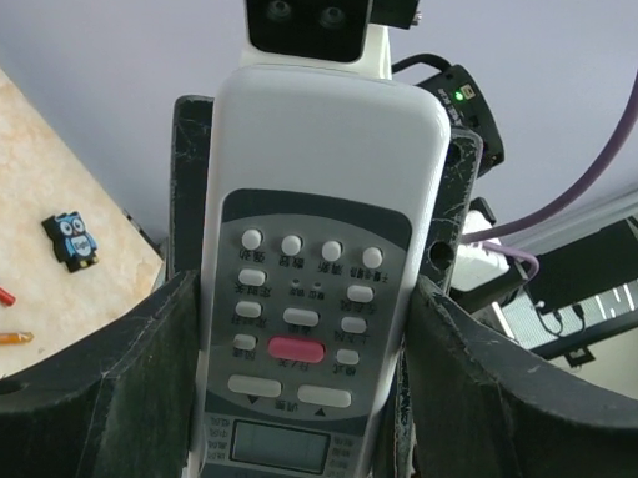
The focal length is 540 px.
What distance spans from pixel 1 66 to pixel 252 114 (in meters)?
0.768

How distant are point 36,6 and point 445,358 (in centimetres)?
77.6

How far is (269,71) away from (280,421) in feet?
0.303

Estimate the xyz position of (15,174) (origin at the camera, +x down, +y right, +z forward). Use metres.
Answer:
(-0.076, -0.354, 0.609)

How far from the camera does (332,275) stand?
13.3cm

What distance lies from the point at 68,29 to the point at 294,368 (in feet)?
2.359

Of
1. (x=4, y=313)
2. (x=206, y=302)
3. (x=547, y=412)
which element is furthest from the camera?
(x=4, y=313)

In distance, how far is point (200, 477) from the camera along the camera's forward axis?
154mm

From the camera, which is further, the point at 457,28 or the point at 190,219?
the point at 457,28

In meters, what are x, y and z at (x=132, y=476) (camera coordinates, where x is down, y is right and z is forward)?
(0.038, -0.030, 0.087)

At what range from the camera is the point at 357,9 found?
0.563 feet

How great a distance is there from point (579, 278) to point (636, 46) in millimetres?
435

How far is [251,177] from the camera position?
12.4cm

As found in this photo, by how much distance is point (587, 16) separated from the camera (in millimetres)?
709

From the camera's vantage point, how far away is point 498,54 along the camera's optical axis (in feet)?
2.408

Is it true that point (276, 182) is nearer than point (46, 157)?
Yes

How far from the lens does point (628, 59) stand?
742 mm

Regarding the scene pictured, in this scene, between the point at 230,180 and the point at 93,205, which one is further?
the point at 93,205

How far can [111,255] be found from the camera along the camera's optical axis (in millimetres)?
715

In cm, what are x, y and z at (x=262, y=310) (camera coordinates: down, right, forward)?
(1.8, -1.4, 13.6)

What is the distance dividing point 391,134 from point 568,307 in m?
1.008

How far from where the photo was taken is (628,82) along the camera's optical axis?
761 millimetres

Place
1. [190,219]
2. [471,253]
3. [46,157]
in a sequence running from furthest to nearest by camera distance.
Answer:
[46,157] → [471,253] → [190,219]
